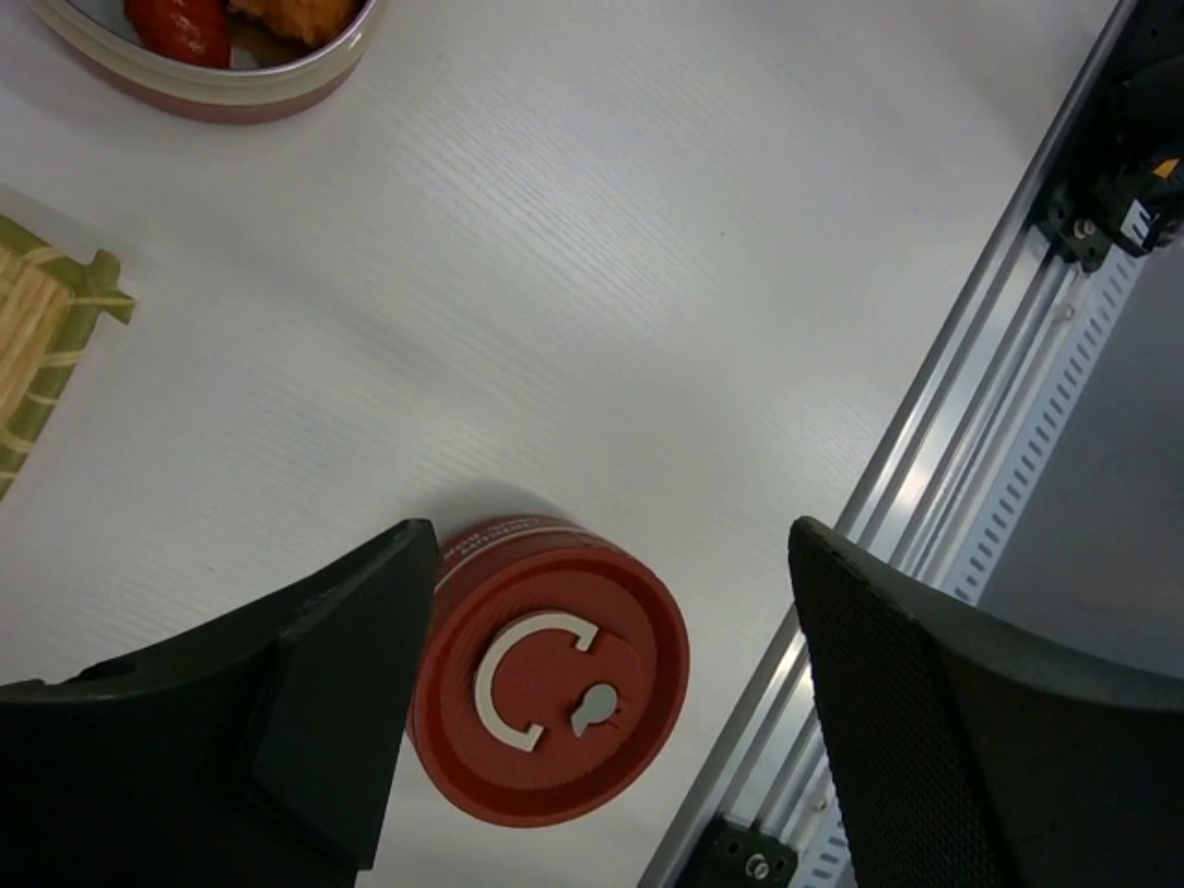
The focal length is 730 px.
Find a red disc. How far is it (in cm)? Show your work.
Location: (557, 657)
Edges: (522, 826), (583, 531)
Apparent span = sqrt((583 - 522)^2 + (826 - 531)^2) = 301 px
Physical span: about 11.7 cm
Depth = focal length * physical span / apparent span = 730 * 11.7 / 301 = 28.4 cm
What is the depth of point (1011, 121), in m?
0.432
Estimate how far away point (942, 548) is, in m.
0.452
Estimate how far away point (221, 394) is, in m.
0.271
